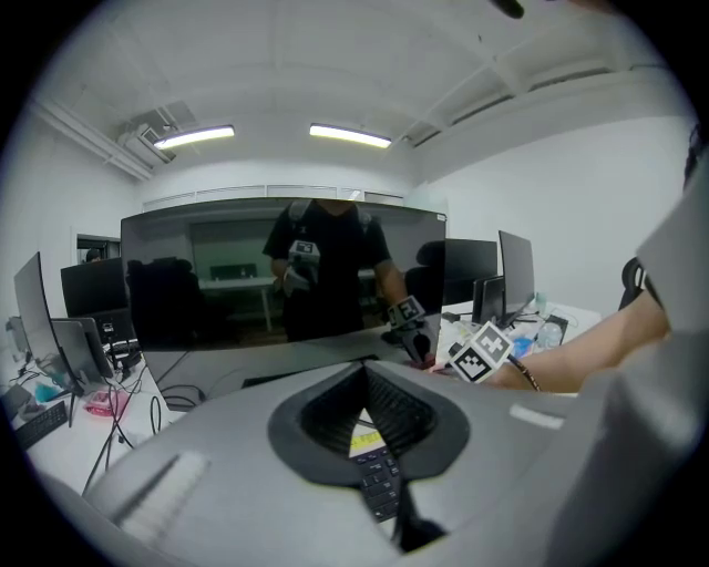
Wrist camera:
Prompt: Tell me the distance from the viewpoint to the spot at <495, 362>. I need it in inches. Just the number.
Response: 7.7

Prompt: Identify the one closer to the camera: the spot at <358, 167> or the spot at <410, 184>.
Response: spot at <358, 167>

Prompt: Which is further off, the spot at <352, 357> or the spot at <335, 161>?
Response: spot at <335, 161>

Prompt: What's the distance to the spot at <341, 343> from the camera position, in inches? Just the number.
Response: 11.4

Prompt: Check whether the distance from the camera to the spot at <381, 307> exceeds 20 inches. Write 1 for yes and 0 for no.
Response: 0

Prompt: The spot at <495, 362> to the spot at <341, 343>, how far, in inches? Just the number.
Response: 10.2

